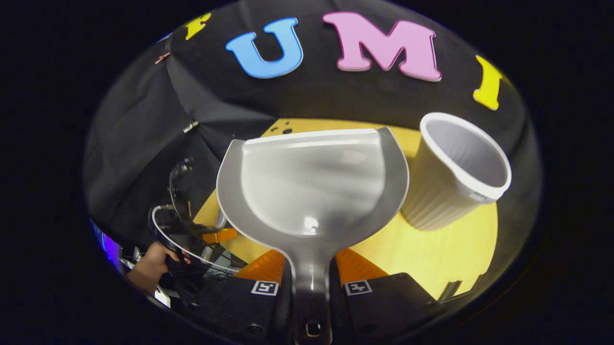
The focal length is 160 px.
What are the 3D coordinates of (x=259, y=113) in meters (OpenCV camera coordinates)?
(-0.226, -0.335, 0.638)

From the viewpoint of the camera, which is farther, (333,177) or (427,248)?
(427,248)

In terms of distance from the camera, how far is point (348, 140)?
0.16m

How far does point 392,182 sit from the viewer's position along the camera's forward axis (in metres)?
0.14

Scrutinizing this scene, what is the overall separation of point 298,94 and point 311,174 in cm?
46.4

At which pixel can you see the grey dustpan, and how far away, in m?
(312,187), 0.161 m

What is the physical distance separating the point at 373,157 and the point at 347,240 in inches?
4.04

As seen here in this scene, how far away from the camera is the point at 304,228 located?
0.489 feet

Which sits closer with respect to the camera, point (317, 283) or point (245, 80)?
point (317, 283)

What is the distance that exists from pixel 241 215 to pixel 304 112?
544 mm

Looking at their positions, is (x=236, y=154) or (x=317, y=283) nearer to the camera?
(x=317, y=283)

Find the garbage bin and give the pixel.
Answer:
[455,177]

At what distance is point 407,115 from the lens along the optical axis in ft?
1.26

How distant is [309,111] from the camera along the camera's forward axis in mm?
555

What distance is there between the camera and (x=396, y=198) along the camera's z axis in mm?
125

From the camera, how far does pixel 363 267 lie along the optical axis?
8.8 centimetres

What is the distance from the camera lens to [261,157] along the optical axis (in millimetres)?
177

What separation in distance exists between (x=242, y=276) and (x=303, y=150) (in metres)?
0.15

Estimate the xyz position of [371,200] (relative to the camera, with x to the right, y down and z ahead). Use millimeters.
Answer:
(66, 29, 148)
